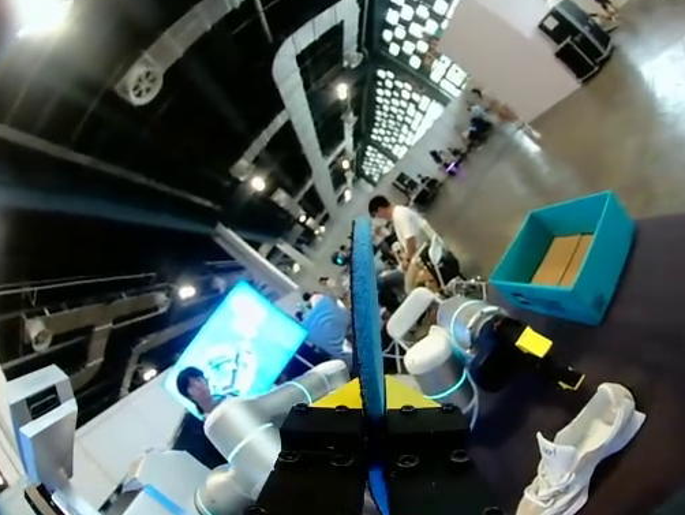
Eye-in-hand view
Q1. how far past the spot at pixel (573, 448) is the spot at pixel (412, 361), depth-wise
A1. 0.30 m

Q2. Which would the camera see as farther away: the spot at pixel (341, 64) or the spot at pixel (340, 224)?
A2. the spot at pixel (340, 224)

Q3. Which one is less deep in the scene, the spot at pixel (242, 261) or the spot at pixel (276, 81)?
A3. the spot at pixel (276, 81)

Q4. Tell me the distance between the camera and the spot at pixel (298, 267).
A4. 7.78 m

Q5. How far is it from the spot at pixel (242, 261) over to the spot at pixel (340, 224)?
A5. 2.82 m

